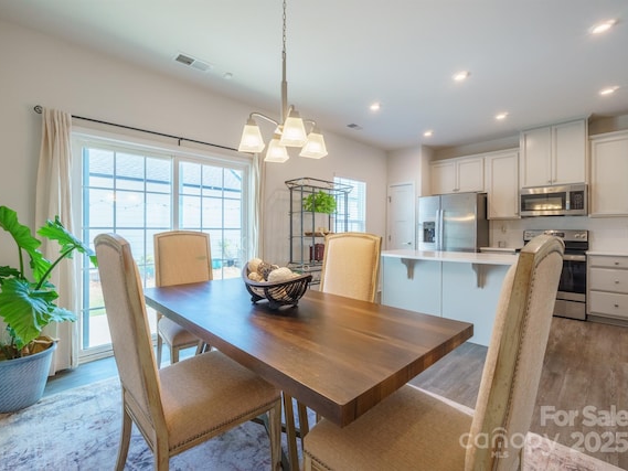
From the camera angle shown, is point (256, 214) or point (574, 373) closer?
point (574, 373)

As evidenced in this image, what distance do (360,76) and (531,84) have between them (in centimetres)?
179

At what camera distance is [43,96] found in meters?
2.26

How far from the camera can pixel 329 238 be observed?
217 centimetres

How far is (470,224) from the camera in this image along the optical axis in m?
4.79

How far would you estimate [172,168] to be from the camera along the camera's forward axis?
304 cm

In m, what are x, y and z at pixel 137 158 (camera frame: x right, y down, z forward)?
(-1.71, -0.75, 2.83)

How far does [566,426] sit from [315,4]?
3.09 m

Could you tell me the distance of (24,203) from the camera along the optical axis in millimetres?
2211

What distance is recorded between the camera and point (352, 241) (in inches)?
79.6

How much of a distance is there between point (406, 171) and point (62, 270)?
16.9 ft

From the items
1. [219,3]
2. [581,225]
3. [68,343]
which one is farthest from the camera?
[581,225]

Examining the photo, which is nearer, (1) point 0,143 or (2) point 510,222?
(1) point 0,143

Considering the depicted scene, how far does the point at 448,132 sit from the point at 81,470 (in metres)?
5.42

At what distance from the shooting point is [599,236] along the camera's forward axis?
171 inches

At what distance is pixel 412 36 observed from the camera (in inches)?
94.5

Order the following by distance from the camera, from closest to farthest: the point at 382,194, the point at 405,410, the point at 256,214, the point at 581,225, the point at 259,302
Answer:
the point at 405,410 → the point at 259,302 → the point at 256,214 → the point at 581,225 → the point at 382,194

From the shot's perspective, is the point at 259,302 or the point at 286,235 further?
the point at 286,235

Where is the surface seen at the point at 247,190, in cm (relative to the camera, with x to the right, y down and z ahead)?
(-81, -55, 362)

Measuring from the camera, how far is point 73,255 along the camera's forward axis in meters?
2.38

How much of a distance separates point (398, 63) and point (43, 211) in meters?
3.23

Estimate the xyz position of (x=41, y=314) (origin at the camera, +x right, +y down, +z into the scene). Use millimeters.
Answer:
(-1512, 440, 1596)

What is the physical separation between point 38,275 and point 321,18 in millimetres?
2665
